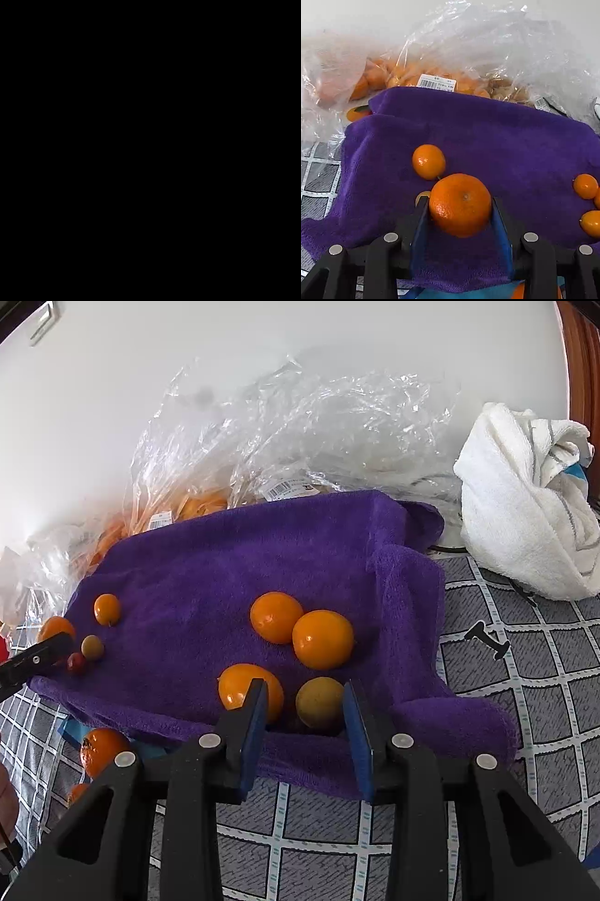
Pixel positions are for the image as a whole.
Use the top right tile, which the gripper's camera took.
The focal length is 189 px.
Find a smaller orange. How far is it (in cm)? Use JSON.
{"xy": [429, 162], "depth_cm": 16.7}
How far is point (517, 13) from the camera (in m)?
0.200
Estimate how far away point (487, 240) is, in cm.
15.1
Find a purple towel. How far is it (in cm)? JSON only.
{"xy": [494, 140], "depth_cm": 24.2}
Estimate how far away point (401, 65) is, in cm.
26.5
